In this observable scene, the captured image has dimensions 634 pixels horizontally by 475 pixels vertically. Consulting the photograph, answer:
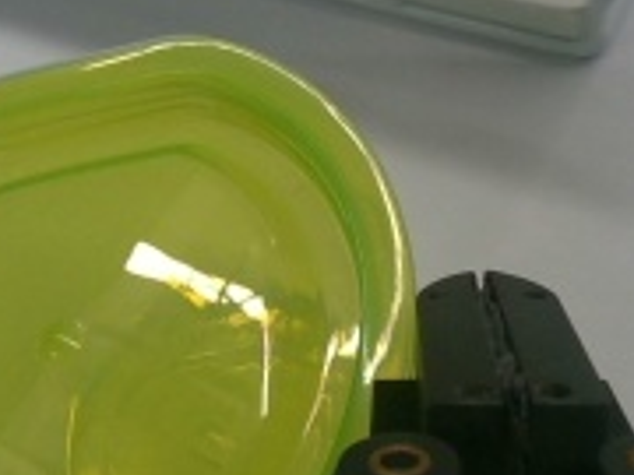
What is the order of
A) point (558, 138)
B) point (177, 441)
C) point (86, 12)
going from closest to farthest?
point (177, 441) < point (558, 138) < point (86, 12)

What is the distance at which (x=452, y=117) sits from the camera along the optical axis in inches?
7.46

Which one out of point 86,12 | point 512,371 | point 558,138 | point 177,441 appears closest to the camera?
point 512,371

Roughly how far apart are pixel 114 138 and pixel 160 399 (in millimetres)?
62

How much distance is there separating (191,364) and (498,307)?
0.079 metres

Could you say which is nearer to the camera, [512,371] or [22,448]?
[512,371]

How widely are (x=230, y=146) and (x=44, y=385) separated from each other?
6.5 centimetres

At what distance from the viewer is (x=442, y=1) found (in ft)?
0.648

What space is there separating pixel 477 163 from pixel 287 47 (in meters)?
0.068

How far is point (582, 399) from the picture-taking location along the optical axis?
0.076 metres

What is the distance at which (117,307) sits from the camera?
0.566 ft

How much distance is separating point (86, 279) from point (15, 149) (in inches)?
1.41

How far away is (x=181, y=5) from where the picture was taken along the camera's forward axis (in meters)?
0.238

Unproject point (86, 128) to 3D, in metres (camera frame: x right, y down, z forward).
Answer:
(-0.052, -0.024, 0.185)

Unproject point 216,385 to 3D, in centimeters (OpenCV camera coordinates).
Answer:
(-2.0, 3.0, 15.7)

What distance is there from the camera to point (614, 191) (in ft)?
0.547

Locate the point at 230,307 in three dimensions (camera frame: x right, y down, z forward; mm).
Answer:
(-18, 15, 165)

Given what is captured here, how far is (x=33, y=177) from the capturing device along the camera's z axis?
0.186m

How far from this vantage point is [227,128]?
0.174m

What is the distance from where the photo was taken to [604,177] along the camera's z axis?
0.169 metres

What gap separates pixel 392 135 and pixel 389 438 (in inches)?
4.95

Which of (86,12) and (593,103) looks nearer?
(593,103)

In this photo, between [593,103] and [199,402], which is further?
[593,103]
